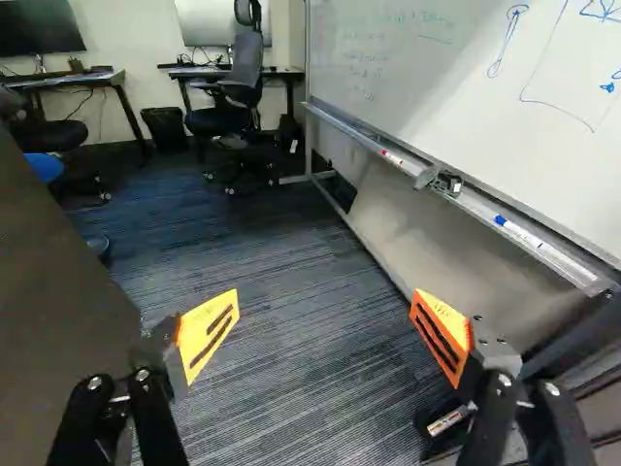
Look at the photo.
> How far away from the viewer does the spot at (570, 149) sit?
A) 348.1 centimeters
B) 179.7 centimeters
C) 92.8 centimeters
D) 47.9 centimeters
D)
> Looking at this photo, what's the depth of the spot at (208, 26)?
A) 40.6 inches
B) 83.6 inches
B)
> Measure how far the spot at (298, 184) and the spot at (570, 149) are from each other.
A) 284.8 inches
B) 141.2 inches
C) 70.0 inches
C)
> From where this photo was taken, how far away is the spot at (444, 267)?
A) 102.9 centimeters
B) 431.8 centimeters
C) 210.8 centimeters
A)
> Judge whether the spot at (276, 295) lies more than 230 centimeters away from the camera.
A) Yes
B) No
B)
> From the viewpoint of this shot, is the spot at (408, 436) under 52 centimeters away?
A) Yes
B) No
B)
